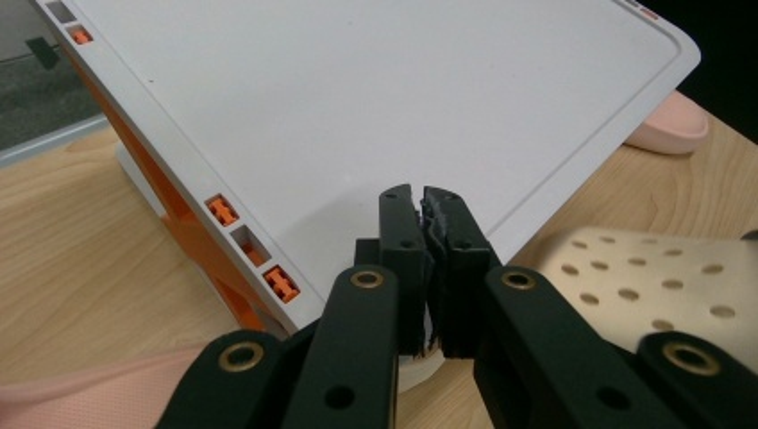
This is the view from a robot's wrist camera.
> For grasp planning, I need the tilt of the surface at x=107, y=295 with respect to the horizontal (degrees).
0
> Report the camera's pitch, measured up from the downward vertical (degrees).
32
